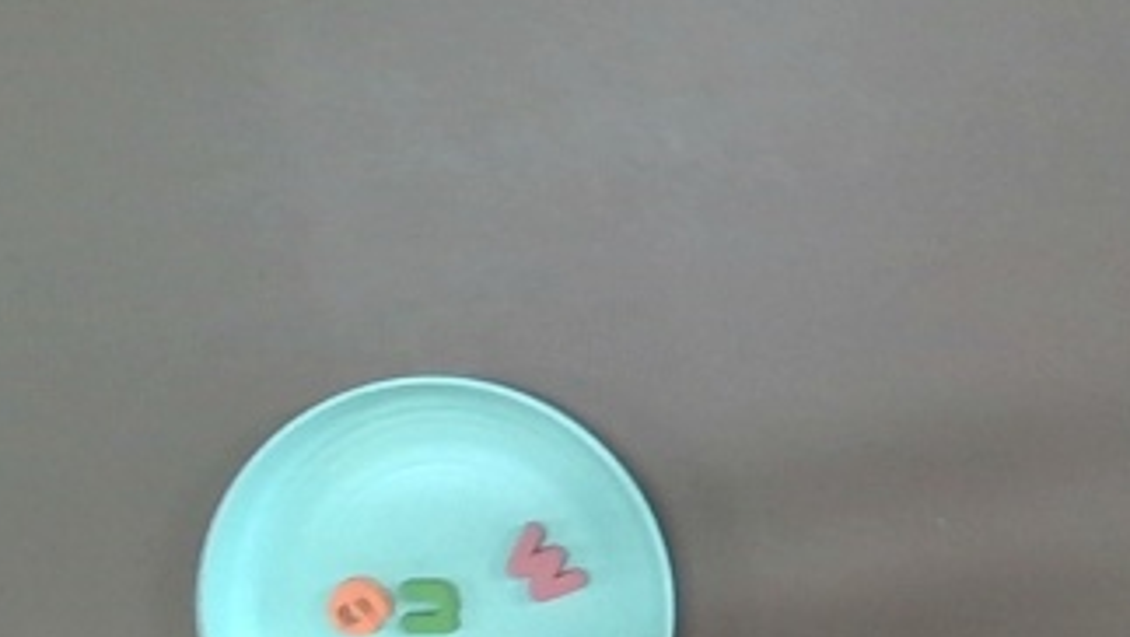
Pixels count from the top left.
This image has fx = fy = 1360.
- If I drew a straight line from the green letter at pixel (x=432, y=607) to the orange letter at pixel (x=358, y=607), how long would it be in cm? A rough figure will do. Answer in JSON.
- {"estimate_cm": 3}
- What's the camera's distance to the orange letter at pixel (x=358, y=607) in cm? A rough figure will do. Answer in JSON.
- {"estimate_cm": 58}
